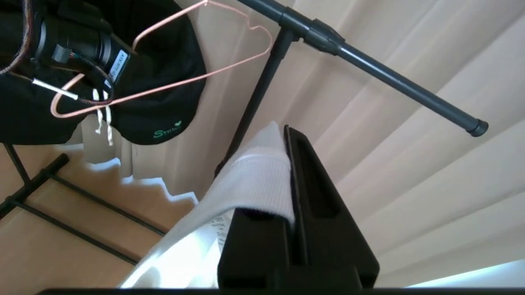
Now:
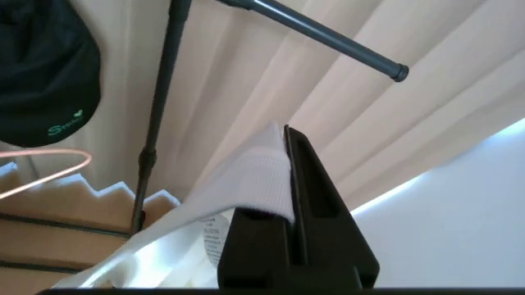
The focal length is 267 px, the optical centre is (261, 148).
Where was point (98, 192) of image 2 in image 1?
[171, 196]
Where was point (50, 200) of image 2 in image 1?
[133, 195]
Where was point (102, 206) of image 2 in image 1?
[170, 212]
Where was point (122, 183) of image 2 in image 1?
[192, 193]
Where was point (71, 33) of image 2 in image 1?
[192, 62]
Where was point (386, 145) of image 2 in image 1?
[465, 215]
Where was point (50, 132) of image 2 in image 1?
[155, 135]
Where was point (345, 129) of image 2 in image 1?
[417, 187]
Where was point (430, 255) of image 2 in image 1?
out of view
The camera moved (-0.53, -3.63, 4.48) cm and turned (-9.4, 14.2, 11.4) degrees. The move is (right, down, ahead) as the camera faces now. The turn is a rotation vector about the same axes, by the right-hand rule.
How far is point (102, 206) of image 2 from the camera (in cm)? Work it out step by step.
Match in image 1: (170, 212)
Lens distortion: small
With the camera's turn undone = (170, 212) rotated by (9.4, -14.2, -11.4) degrees = (105, 197)
Disparity in y = 197 - 206 = -9 px, too small to triangulate
Depth ≈ 119.0 cm
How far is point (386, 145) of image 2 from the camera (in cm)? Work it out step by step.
Match in image 1: (465, 215)
Lens distortion: small
With the camera's turn undone = (465, 215) rotated by (9.4, -14.2, -11.4) degrees = (377, 135)
Disparity in y = 135 - 145 = -10 px
Pixels from centre = 135 - 148 = -13 px
Depth = (focal length · move down - pixels from centre · move ahead) / disparity = (267 · (-3.63) - (-13) · 4.48) / (-10) = (-969.21 - (-58.24)) / (-10) = -910.97 / (-10) = 91.1 cm
